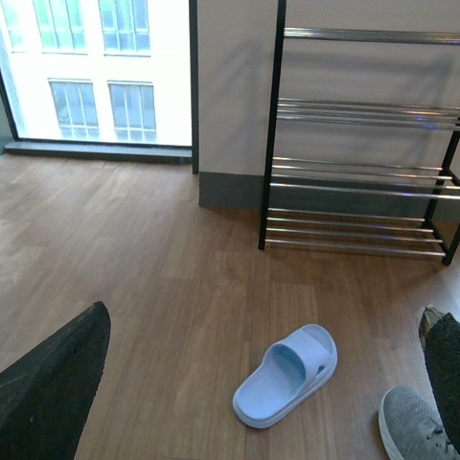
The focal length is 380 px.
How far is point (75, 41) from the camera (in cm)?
151.7
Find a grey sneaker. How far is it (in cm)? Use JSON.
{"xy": [409, 427], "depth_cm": 56.0}
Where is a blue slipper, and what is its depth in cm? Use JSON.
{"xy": [287, 373], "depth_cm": 64.9}
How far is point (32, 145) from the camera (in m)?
1.604
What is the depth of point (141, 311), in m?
0.810
